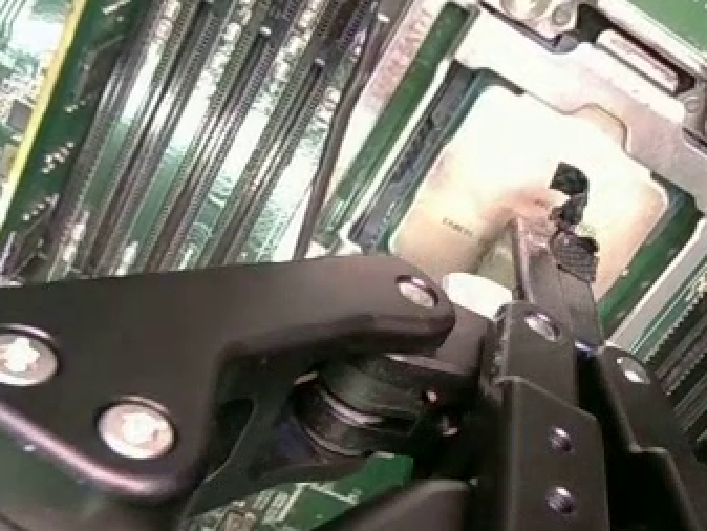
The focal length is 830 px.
Need depth of pixel [271, 11] from the camera.
A: 252 mm B: 147 mm
Answer: B
I'd like the distance from the camera to pixel [170, 504].
A: 109 mm B: 171 mm C: 267 mm D: 70 mm
Answer: D
How far from the camera would you say pixel [550, 34] is?
A: 144 mm B: 74 mm
Answer: A
Pixel [233, 22]: more than 400 mm from the lens or not?
A: No B: Yes
Answer: A
How far does pixel [544, 154] lie from the point of view of this shot?
A: 148 mm B: 312 mm
Answer: A
Checking: how far is pixel [598, 196] from my camera right now?
A: 70 mm B: 151 mm C: 33 mm D: 15 mm
Answer: B
How far is it from pixel [550, 34] over to pixel [170, 504]?
A: 421 mm B: 212 mm C: 54 mm D: 107 mm
Answer: D
Camera-to-pixel [693, 189] range?
A: 149 mm B: 233 mm C: 95 mm D: 363 mm
Answer: A
